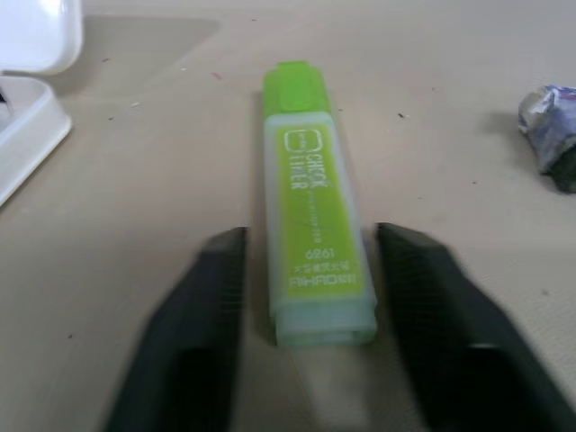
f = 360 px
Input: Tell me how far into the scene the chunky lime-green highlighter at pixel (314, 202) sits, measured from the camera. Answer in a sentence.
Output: It's 10 cm away.
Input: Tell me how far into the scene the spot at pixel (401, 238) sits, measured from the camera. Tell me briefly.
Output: 9 cm.
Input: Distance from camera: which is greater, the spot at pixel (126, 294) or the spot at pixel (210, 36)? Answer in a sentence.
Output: My answer is the spot at pixel (210, 36).
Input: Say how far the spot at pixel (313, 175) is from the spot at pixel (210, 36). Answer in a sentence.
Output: It comes to 15 cm.
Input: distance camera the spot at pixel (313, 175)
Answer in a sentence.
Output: The spot at pixel (313, 175) sits about 11 cm away.
